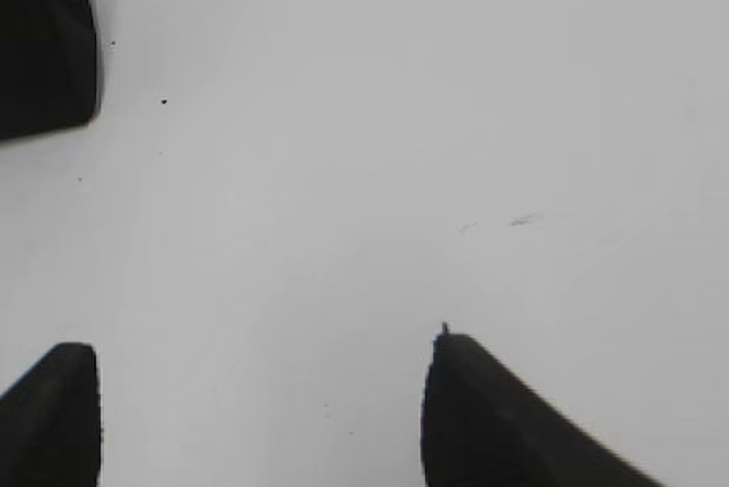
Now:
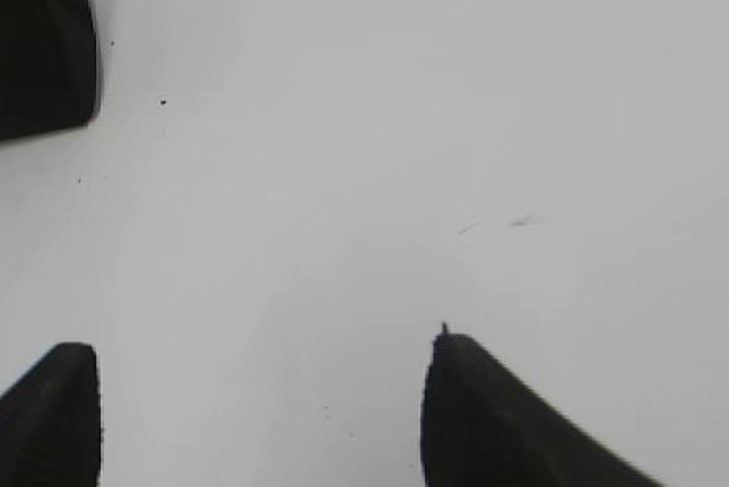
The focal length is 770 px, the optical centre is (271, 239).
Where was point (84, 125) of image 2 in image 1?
[84, 124]
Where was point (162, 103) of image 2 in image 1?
[163, 102]
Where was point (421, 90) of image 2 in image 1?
[421, 90]
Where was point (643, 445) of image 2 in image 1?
[641, 443]
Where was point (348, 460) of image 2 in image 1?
[348, 459]
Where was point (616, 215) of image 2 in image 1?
[615, 214]
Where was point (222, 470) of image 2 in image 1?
[223, 468]
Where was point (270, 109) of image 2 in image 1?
[270, 108]
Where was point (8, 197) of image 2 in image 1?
[9, 196]
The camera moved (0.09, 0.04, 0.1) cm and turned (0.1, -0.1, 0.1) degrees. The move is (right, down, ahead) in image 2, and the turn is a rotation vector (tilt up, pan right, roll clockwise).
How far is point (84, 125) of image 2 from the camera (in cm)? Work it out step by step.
Same point in image 1: (84, 124)
Lens distortion: small
Corrected for the turn = (84, 124) rotated by (-0.1, 0.1, -0.1) degrees = (85, 126)
Parallax in x = 85 - 84 = 1 px, too small to triangulate
Depth ≈ 47.0 cm
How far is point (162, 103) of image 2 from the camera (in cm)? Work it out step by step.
Same point in image 1: (163, 102)
Lens distortion: small
Corrected for the turn = (163, 102) rotated by (-0.1, 0.1, -0.1) degrees = (164, 104)
Parallax in x = 164 - 162 = 2 px, too small to triangulate
Depth ≈ 47.6 cm
